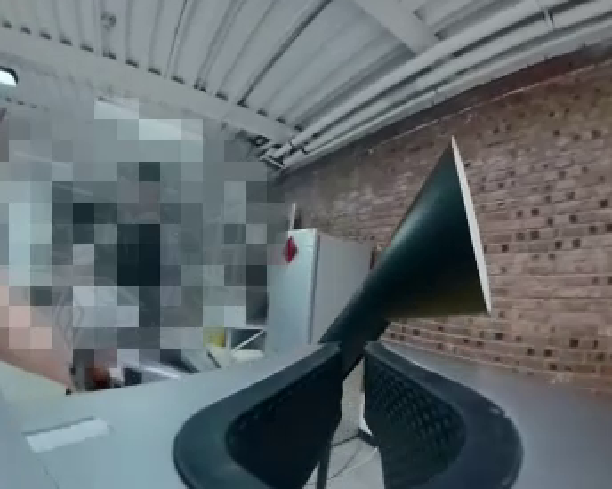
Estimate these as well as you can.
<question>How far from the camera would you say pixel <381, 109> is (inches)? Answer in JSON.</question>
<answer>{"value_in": 71.8}</answer>
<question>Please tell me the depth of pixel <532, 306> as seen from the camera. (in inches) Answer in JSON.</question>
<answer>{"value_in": 40.2}</answer>
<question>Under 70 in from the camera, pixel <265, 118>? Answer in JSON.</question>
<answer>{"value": false}</answer>
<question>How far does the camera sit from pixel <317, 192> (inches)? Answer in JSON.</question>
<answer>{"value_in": 112.9}</answer>
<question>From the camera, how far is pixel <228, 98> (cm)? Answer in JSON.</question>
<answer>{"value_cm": 262.6}</answer>
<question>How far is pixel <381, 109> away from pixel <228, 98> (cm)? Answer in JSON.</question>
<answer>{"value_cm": 171.1}</answer>
